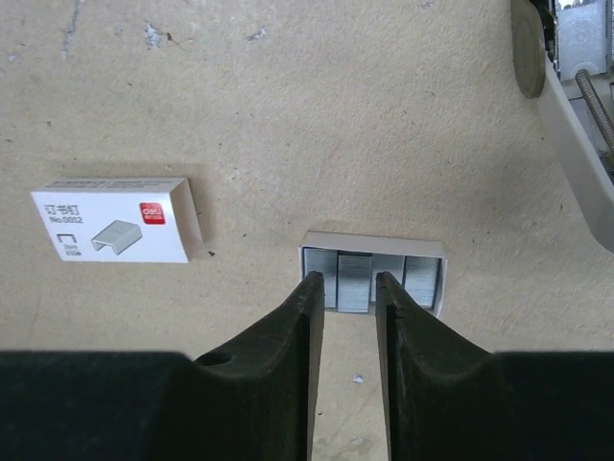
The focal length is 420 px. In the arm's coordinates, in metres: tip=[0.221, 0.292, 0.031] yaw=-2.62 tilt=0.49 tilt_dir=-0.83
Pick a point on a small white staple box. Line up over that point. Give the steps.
Small white staple box: at (118, 220)
Going straight down, the gripper lands at: (352, 266)
Offset right in the image: about -0.086 m
Offset up in the image: about 0.018 m
Image right, in the arm's axes = (cos(yaw), sin(yaw)) = (cos(-2.62), sin(-2.62)) = (-0.867, -0.498)
Image up, in the arm's axes = (-sin(yaw), cos(yaw)) = (0.498, -0.867)
Move = offset right * image right + offset up * image up = -0.086 * (-0.867, -0.498) + 0.018 * (0.498, -0.867) = (0.084, 0.027) m
Goal = tip + move = (0.221, 0.292) + (0.084, 0.027) = (0.305, 0.319) m
Length of the move = sqrt(0.084^2 + 0.027^2) = 0.088 m
Lined up before moving (within 0.02 m)? 0.088 >= 0.02, so no
